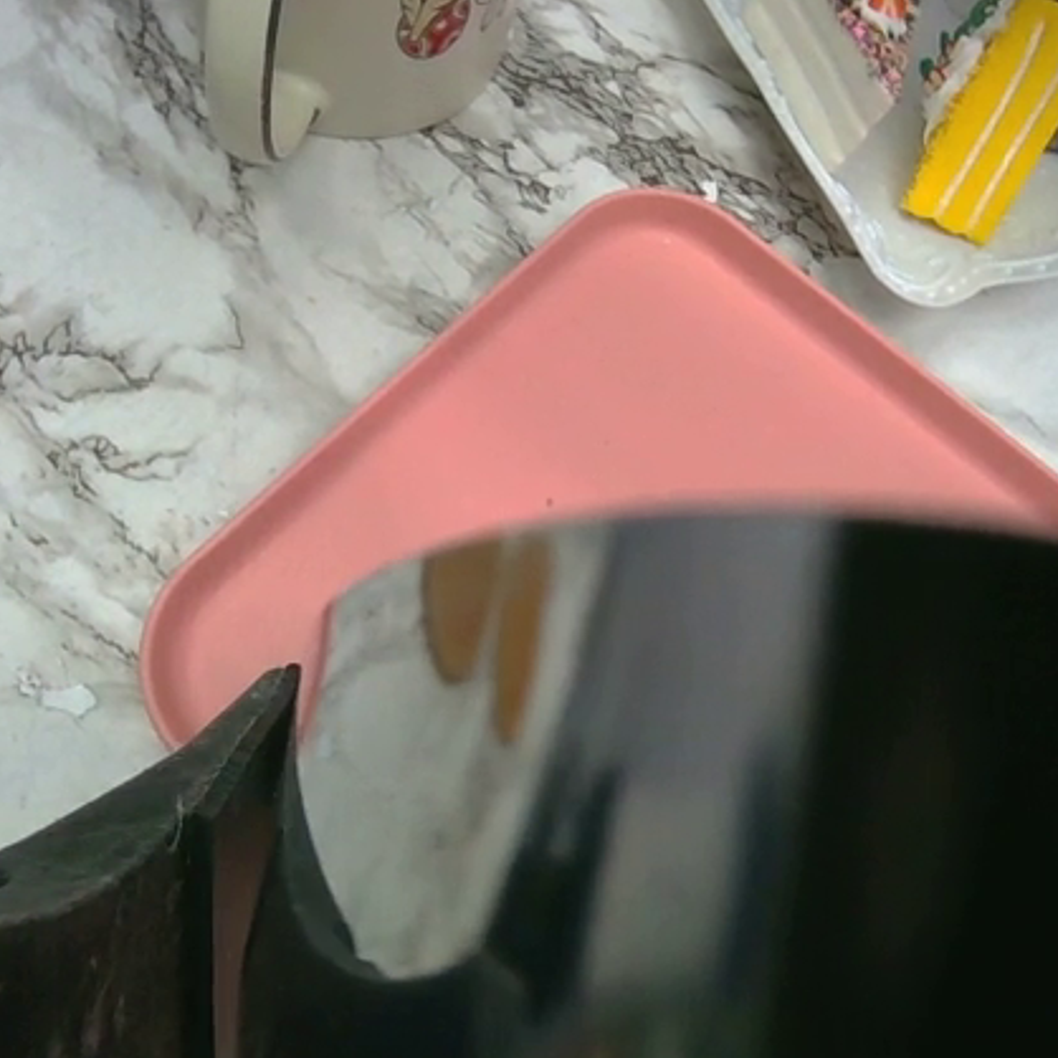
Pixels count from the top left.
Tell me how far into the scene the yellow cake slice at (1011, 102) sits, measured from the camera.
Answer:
30.6 cm from the camera.
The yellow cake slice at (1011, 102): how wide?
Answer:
I'd estimate 4.0 cm.
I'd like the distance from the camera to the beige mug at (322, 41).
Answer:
27.0 cm, roughly.
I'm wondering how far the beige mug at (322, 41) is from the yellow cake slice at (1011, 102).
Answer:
About 21.2 cm.
